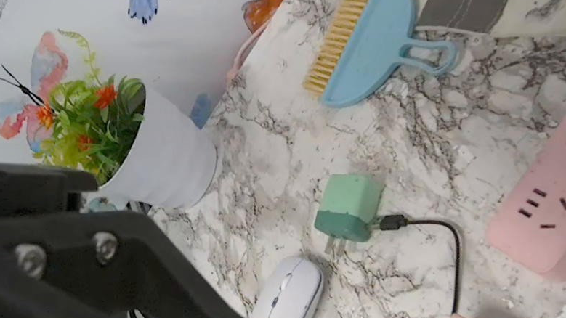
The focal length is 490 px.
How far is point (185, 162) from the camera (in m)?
0.561
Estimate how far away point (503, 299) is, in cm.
29.6
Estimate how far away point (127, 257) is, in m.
0.111
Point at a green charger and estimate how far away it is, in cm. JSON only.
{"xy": [348, 207], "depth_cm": 37.8}
